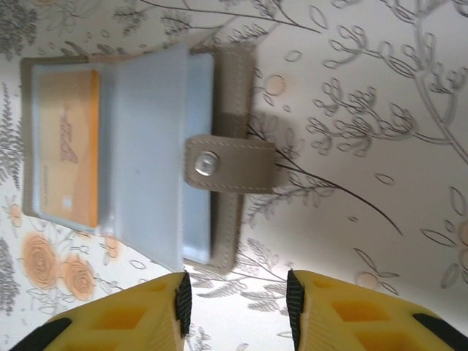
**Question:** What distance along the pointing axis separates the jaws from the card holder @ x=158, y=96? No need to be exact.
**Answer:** Roughly 7 centimetres.

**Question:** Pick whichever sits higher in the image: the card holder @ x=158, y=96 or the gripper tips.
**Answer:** The card holder @ x=158, y=96.

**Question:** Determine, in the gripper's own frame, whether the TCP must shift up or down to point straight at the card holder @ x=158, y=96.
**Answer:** Up.

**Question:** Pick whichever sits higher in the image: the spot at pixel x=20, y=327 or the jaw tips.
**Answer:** The jaw tips.

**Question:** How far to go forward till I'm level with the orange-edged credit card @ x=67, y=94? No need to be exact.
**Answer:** Roughly 10 centimetres.

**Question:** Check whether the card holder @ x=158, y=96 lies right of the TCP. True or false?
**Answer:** False.

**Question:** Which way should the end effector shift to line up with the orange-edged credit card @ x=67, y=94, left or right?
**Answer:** Left.

